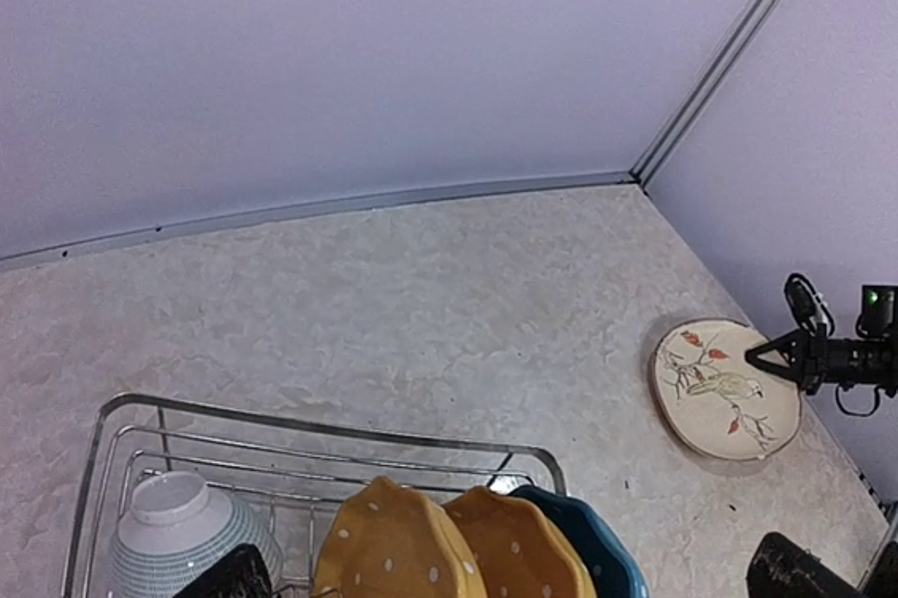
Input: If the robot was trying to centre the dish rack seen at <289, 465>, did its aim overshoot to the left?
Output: no
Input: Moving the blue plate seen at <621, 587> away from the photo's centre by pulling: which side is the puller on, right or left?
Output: right
